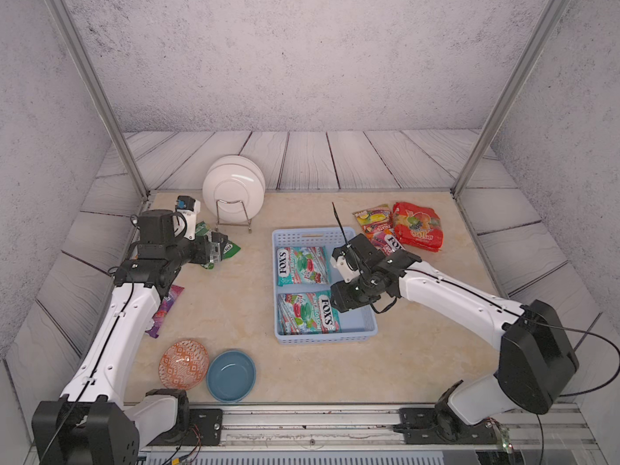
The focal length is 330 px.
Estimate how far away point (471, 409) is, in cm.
59.8
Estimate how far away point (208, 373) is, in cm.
78.8
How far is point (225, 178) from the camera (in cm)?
106.6
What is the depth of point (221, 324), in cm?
90.8
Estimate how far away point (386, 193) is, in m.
1.23
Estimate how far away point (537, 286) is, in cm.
89.3
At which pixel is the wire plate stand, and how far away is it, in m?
(249, 223), 1.108 m
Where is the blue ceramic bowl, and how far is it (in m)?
(231, 376), 0.813 m
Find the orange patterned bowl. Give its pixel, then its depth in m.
(183, 364), 0.833 m
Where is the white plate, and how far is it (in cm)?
(234, 185), 103.4 cm
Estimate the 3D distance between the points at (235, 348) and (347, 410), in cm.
31.1
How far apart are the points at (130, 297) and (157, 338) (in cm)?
43.9
